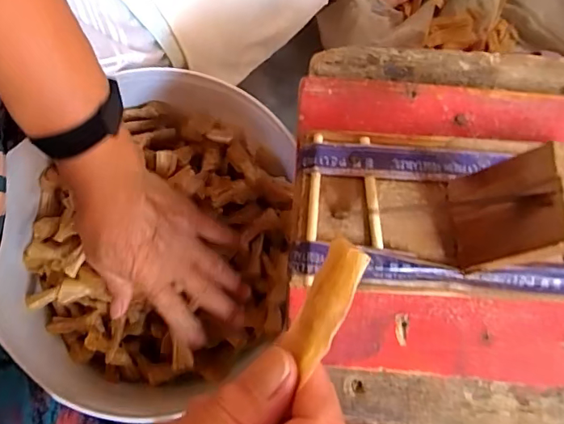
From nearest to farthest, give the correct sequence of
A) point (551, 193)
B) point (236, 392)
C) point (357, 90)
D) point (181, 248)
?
point (236, 392)
point (551, 193)
point (357, 90)
point (181, 248)

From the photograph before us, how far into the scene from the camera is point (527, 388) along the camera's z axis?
0.298 metres

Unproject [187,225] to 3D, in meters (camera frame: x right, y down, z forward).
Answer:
(-0.079, 0.010, 0.407)

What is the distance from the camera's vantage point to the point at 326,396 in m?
0.175

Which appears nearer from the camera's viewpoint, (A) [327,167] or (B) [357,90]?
(A) [327,167]

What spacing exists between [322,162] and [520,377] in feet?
0.518

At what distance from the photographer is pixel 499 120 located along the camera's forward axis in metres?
0.309

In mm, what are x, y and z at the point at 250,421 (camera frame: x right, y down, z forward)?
(-11, 70, 173)

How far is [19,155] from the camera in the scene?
1.365ft

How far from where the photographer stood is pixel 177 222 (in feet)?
1.316

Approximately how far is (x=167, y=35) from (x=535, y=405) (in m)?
0.398

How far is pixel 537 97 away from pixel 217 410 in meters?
0.266

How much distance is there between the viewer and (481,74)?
0.325 m

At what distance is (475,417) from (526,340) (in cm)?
5.1

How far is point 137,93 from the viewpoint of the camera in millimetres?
455

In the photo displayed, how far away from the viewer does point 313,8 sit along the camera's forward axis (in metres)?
0.628

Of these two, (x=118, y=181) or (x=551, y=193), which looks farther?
(x=118, y=181)

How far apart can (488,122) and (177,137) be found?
28.1 cm

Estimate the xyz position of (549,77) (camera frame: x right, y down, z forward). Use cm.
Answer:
(17.2, -8.8, 32.9)

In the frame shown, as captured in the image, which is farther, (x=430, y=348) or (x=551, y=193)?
(x=430, y=348)

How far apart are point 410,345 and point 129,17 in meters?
0.348

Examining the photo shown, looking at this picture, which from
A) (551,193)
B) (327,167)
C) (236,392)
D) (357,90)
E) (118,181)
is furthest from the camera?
(118,181)

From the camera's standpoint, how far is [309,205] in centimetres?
27.1
